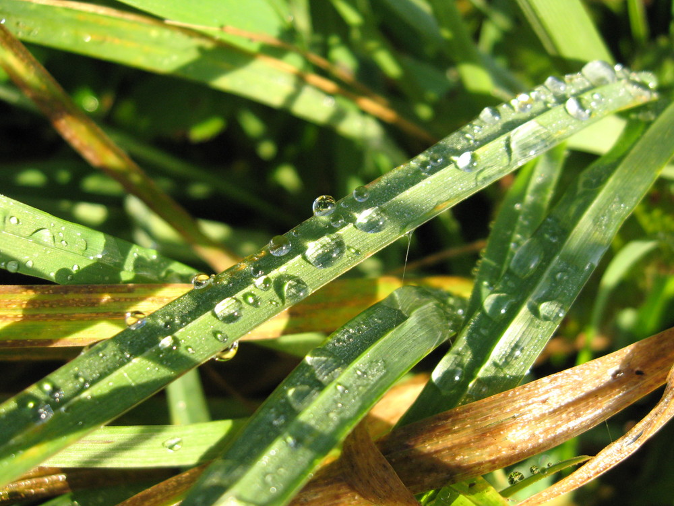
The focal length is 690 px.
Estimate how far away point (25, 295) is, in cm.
8.0
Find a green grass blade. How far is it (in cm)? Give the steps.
Position in the image: (148, 446)
Edge pixels: (44, 463), (240, 428)
Span in pixels = √((240 − 44)² + (463 − 428)²) = 199 px
Physical span ≈ 2.3 cm
Distance from the camera = focal length × physical span / span in pixels = 690 × 2.3 / 199 = 8.0 cm
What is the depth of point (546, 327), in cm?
8.0
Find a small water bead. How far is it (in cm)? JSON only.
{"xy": [325, 251], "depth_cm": 7.7}
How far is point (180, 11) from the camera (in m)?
0.094
